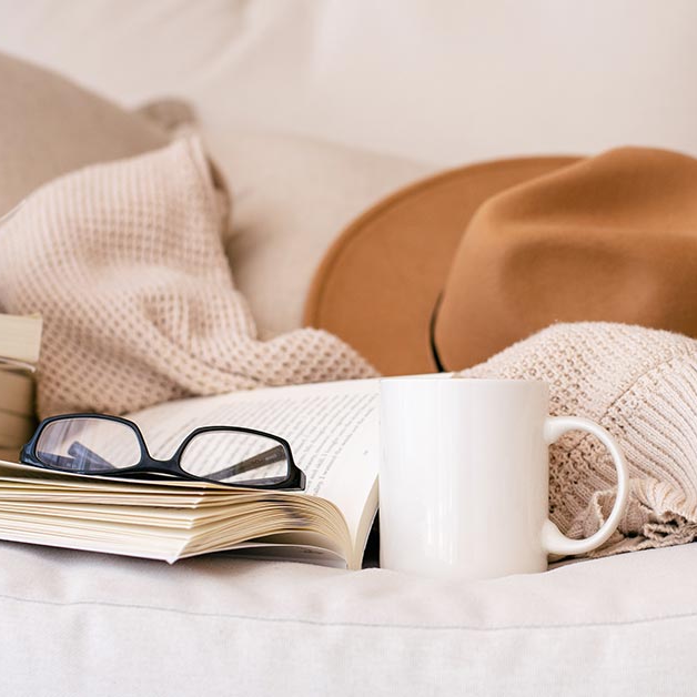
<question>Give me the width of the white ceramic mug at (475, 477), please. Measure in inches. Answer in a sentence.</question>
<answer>The width across the white ceramic mug at (475, 477) works out to 3.9 in.</answer>
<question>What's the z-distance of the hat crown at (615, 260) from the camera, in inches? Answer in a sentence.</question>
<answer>Along the camera's viewing axis, the hat crown at (615, 260) is 31.6 in out.</answer>
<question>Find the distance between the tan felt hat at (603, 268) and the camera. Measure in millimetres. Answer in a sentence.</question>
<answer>Along the camera's viewing axis, the tan felt hat at (603, 268) is 805 mm out.</answer>
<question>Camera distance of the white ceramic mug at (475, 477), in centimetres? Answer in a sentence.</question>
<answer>Relative to the camera, the white ceramic mug at (475, 477) sits at a depth of 58.0 cm.</answer>
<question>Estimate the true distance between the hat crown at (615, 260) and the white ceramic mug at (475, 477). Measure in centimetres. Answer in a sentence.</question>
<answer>The 3D distance between the hat crown at (615, 260) and the white ceramic mug at (475, 477) comes to 26.5 cm.</answer>
